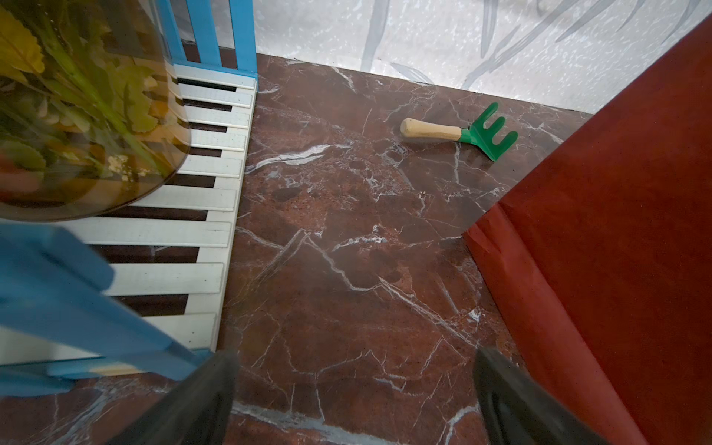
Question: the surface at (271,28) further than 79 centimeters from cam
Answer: Nope.

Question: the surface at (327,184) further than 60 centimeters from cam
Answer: Nope.

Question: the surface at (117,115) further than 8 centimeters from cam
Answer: Yep.

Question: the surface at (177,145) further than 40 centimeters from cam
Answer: Nope.

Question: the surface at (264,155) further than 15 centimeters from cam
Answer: Yep.

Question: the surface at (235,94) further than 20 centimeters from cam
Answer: Yep.

